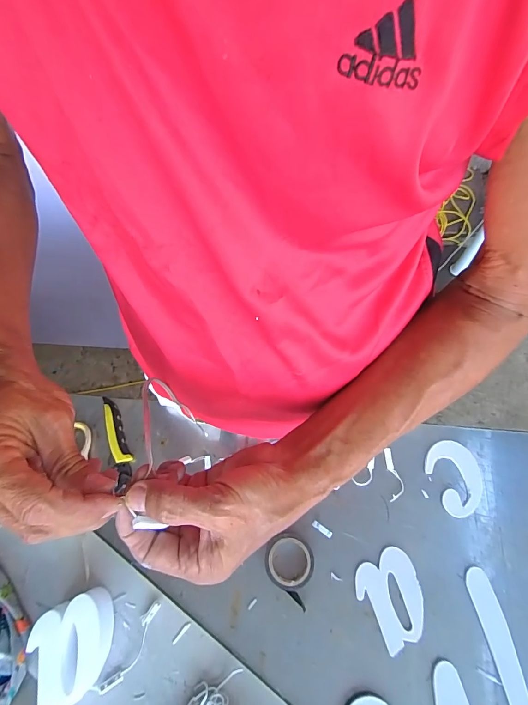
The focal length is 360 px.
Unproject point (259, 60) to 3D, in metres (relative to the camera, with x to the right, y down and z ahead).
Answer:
(-0.002, -0.110, 0.136)

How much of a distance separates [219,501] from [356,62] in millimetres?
224

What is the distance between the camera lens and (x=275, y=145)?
0.166 meters

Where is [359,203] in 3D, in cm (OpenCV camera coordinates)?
(5.2, -8.1, 19.6)

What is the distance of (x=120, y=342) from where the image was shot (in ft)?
4.548

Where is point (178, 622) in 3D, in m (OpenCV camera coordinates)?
(-0.097, 0.305, 0.408)

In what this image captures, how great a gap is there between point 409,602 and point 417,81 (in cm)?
48.2

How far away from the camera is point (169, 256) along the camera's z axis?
0.686 feet

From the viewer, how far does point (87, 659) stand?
0.369 meters

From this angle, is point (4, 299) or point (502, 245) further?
point (4, 299)

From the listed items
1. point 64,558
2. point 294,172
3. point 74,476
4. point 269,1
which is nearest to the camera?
point 269,1

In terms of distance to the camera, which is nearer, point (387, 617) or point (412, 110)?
point (412, 110)

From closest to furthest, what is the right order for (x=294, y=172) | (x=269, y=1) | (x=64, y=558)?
(x=269, y=1) → (x=294, y=172) → (x=64, y=558)

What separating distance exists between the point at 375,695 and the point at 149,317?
0.443 m

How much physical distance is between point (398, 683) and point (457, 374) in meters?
0.347

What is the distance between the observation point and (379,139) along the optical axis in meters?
0.159

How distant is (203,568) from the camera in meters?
0.231

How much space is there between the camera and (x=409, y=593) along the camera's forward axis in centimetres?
41.0

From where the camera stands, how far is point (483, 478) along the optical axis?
460 millimetres

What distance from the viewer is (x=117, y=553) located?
0.439 meters

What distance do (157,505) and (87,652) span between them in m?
0.288

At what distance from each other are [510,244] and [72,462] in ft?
1.031
